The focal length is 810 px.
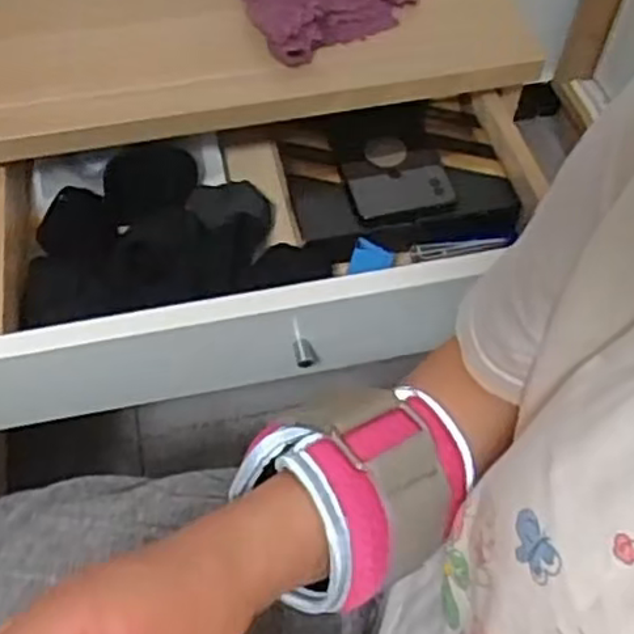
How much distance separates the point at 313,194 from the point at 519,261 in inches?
15.03

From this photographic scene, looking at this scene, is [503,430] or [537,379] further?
[503,430]

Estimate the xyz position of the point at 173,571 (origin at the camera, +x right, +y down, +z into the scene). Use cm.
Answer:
(-5.0, 8.7, 29.4)

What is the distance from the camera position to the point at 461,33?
2.272ft

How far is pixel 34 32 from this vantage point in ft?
2.19

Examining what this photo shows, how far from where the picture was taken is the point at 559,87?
1.27 m

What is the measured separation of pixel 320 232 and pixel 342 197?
0.04 metres

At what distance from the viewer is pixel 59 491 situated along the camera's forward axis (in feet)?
1.77

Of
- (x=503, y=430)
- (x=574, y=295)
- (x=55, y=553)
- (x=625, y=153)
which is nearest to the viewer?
(x=625, y=153)

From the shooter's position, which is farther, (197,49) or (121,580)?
(197,49)

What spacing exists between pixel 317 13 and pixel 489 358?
0.39 m

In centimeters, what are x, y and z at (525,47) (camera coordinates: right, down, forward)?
(17.5, -22.7, 67.3)

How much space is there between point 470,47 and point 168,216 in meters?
0.30

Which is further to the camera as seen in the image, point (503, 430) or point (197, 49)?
point (197, 49)

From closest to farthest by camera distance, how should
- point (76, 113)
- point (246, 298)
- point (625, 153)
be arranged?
1. point (625, 153)
2. point (246, 298)
3. point (76, 113)

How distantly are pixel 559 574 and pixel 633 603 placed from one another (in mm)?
24

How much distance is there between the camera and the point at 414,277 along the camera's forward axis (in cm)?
57.4

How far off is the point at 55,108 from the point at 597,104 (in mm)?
915

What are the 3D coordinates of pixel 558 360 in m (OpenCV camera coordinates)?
(0.090, 0.015, 0.316)

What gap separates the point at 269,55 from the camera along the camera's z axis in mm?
656

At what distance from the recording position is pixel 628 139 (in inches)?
10.39

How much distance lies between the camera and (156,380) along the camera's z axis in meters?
0.61

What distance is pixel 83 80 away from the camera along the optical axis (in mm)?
630
